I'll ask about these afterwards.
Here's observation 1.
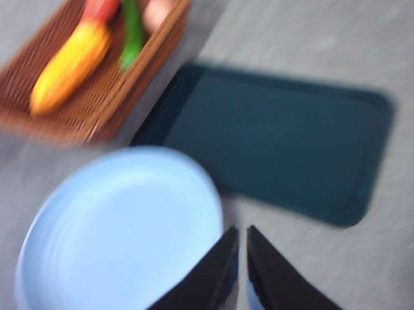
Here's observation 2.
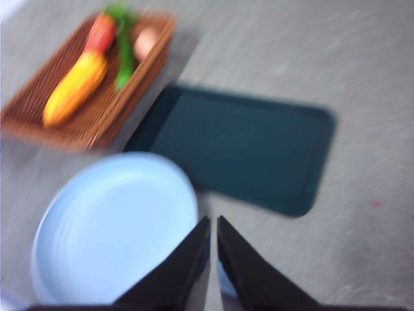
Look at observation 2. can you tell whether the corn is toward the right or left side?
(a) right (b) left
(b) left
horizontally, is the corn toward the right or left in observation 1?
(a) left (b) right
(a) left
